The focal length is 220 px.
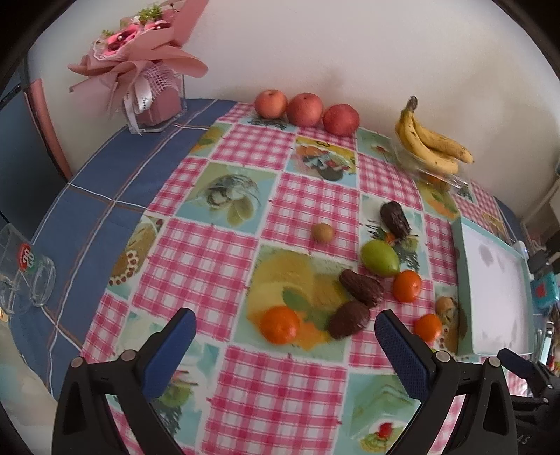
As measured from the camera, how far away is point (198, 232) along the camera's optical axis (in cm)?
24.5

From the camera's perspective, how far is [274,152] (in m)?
0.331

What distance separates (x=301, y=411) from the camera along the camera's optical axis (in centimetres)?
15.9

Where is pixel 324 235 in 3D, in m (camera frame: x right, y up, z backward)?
(0.047, 0.013, -0.241)

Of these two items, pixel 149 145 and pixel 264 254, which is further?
pixel 149 145

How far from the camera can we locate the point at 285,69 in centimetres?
36.6

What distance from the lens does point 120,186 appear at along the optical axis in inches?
10.69

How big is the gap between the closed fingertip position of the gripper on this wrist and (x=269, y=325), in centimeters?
6.0

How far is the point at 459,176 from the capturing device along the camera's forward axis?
32.2 centimetres

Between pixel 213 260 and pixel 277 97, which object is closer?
pixel 213 260

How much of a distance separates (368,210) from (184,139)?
0.349m

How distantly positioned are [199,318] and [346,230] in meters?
0.205

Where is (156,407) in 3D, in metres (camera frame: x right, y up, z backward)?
(-0.125, -0.158, -0.138)

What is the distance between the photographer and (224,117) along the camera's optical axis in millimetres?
388

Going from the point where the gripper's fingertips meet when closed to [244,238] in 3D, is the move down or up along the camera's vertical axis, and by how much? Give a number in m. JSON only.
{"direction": "up", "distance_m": 0.044}

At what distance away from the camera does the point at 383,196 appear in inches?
12.17

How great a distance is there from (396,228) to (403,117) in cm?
24.2

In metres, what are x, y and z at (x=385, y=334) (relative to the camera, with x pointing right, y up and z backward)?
(0.049, -0.042, -0.089)

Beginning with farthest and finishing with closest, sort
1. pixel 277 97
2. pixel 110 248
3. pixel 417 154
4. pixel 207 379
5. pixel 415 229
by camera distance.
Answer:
pixel 277 97 > pixel 417 154 > pixel 415 229 > pixel 110 248 > pixel 207 379

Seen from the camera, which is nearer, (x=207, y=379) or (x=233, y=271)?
(x=207, y=379)

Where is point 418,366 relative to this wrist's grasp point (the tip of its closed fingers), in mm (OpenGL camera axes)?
(50, -10, 71)

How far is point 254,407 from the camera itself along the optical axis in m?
0.157

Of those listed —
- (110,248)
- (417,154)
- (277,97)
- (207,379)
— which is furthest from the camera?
(277,97)

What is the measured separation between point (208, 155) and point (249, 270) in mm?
216

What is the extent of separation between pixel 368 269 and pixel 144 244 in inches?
10.78

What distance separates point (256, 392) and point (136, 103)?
447 mm

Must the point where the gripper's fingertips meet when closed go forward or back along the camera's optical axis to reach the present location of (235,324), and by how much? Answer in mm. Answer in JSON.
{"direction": "forward", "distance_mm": 68}
